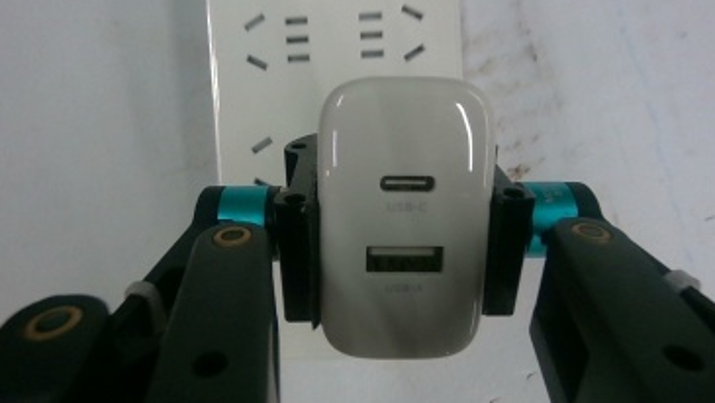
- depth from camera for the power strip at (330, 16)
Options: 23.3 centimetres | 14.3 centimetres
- 14.3 centimetres
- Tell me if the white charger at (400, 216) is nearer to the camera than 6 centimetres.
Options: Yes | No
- No
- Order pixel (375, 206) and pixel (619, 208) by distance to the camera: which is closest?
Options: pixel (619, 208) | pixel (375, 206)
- pixel (375, 206)
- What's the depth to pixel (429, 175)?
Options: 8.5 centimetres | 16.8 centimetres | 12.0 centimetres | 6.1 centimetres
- 8.5 centimetres
